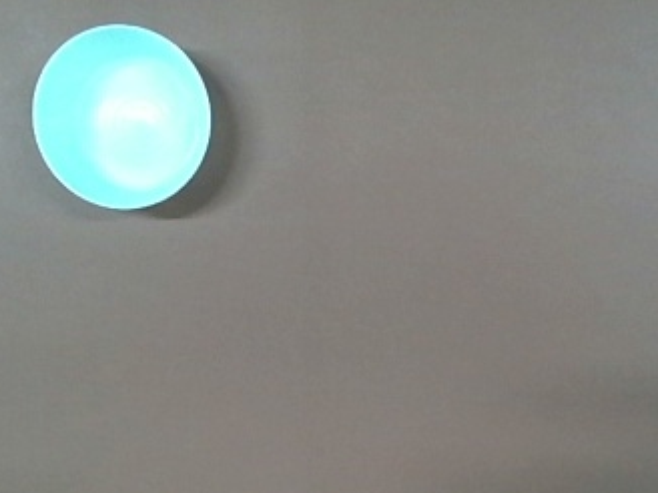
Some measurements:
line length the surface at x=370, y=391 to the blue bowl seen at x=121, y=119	26.7 cm
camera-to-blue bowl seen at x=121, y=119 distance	56.8 cm
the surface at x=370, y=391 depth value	57.5 cm
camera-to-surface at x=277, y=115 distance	56.9 cm
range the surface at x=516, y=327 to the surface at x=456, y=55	20.0 cm
